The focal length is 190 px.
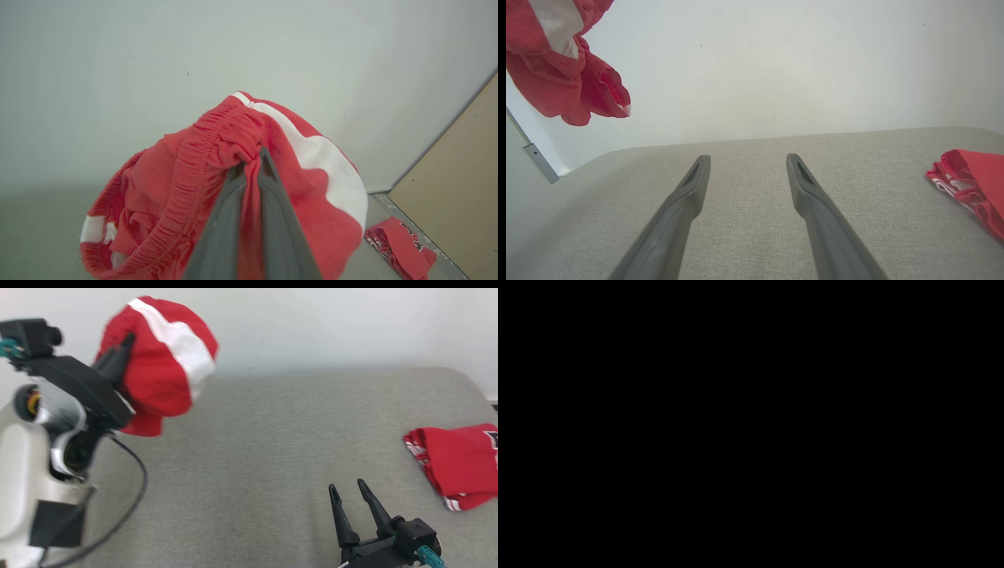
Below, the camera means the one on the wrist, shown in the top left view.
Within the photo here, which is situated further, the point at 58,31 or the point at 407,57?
the point at 407,57

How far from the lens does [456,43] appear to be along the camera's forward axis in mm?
688

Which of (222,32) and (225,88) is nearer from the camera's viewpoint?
(222,32)

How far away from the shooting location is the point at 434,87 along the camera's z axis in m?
0.805

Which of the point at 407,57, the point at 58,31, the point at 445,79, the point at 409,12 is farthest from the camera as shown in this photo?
the point at 445,79

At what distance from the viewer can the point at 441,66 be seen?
0.732m

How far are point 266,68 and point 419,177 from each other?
103.6 cm

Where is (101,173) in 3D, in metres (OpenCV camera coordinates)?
(-0.370, 0.083, 0.460)

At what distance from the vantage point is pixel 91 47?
344mm

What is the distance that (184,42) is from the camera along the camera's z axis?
1.316ft

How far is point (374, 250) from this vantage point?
1.569 feet

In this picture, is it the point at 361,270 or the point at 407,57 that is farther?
the point at 407,57

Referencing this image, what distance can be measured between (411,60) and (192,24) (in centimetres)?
77.4

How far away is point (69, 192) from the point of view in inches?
17.70

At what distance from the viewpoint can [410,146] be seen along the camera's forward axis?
3.239 feet

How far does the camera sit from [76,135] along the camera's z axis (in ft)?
1.311

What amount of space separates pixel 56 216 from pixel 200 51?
0.451 meters

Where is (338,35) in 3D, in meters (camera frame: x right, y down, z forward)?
(0.248, -0.291, 0.528)

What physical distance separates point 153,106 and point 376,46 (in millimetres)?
681

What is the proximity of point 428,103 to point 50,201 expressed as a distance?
141.7 cm

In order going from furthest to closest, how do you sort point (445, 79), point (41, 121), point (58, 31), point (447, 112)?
point (447, 112) > point (445, 79) > point (41, 121) > point (58, 31)

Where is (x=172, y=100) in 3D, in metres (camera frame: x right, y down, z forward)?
(-0.181, -0.095, 0.447)

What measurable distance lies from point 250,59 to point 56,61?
387mm
